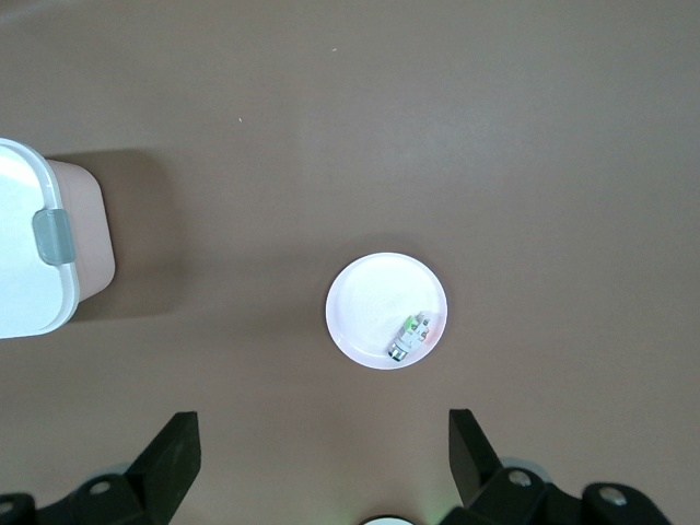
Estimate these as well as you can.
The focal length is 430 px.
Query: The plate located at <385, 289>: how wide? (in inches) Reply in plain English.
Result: Around 7.2 inches, I'd say.
